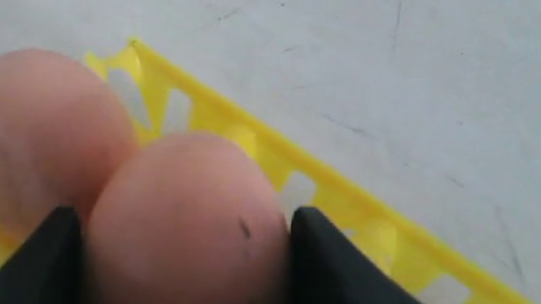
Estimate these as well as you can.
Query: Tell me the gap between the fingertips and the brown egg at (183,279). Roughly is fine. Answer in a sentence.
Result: The gap between the jaw tips and the brown egg at (183,279) is about 3 cm.
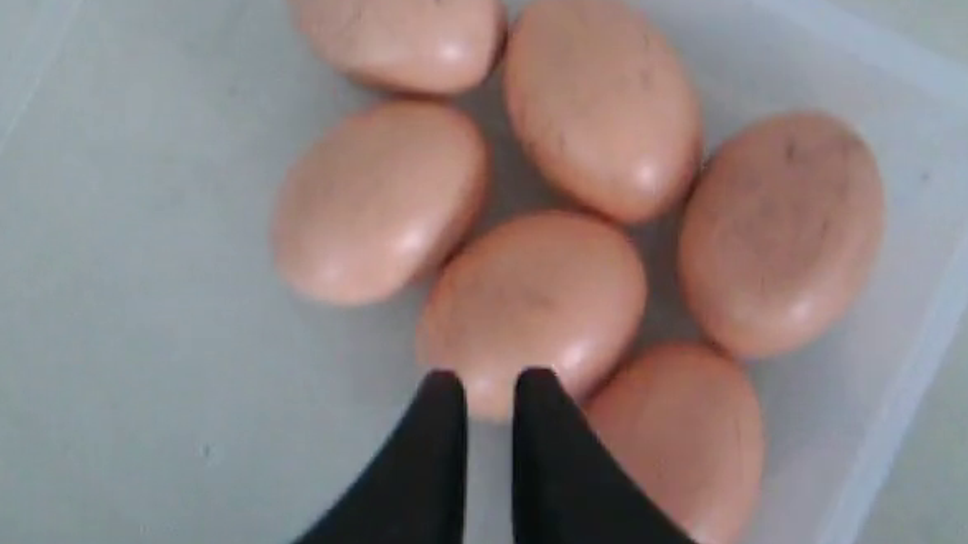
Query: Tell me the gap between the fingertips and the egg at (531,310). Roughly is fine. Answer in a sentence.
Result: The gap between the jaw tips and the egg at (531,310) is about 6 cm.
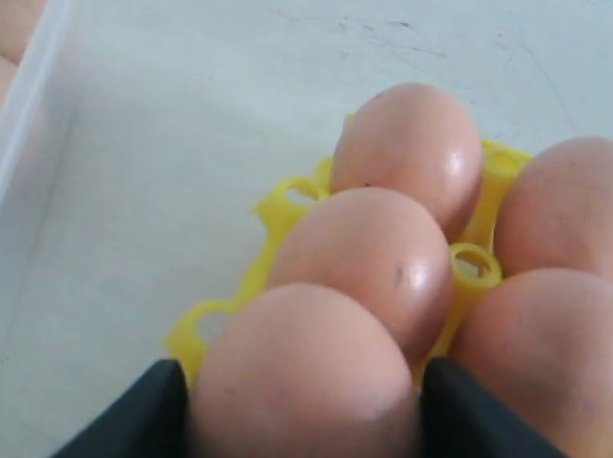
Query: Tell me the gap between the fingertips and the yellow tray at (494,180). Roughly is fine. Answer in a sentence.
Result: The gap between the jaw tips and the yellow tray at (494,180) is about 8 cm.
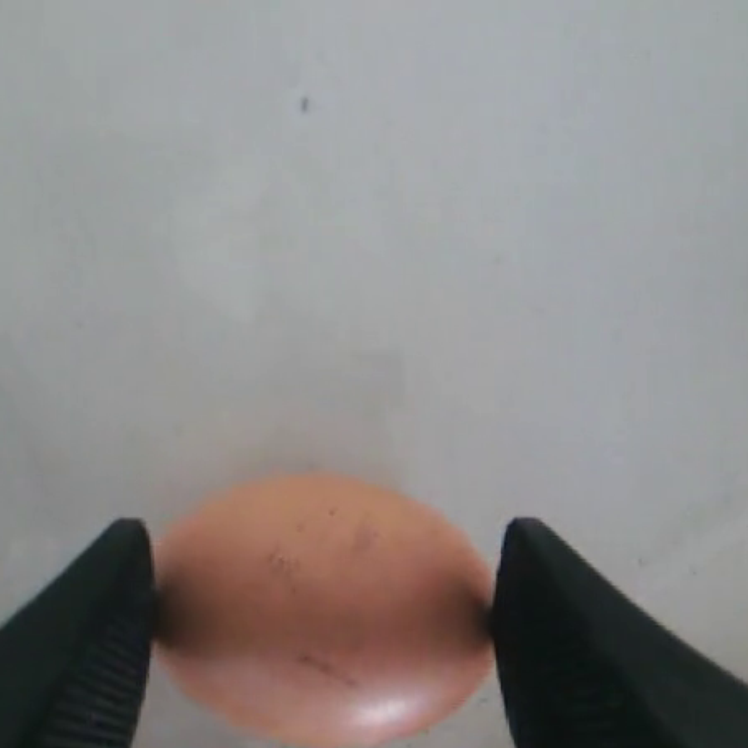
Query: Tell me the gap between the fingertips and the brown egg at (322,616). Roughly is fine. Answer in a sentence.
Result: The gap between the jaw tips and the brown egg at (322,616) is about 1 cm.
